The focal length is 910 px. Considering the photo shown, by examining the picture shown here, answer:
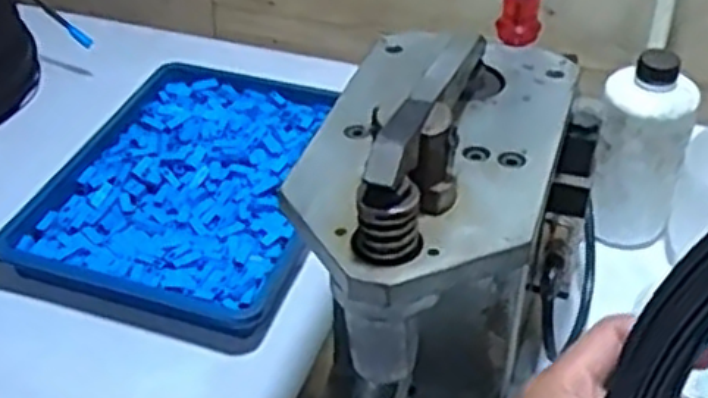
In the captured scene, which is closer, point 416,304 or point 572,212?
point 416,304

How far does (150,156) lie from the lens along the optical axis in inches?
32.79

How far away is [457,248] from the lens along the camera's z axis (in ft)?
1.477

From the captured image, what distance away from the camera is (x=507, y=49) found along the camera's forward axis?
0.595 m

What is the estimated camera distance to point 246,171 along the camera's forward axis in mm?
825

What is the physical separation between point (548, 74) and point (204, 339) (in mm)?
316

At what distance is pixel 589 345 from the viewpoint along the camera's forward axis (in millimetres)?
382

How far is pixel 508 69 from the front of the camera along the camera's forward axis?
22.85 inches

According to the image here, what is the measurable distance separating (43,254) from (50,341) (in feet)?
0.277

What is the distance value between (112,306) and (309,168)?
27.8 centimetres

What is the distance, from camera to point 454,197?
473 mm

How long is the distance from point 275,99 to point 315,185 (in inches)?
16.52

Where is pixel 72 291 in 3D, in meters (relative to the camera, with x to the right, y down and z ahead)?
(-0.225, 0.074, 0.720)

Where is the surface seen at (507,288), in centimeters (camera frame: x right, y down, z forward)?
(9.2, 5.4, 55.6)

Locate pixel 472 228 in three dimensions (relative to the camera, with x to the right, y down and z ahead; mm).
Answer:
(59, 15, 465)

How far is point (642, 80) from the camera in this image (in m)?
0.711

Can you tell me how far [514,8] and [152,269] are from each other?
34.8 centimetres

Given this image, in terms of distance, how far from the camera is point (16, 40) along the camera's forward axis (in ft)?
3.024

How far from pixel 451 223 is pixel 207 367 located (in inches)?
10.99

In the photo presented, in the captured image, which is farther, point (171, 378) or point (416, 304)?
point (171, 378)
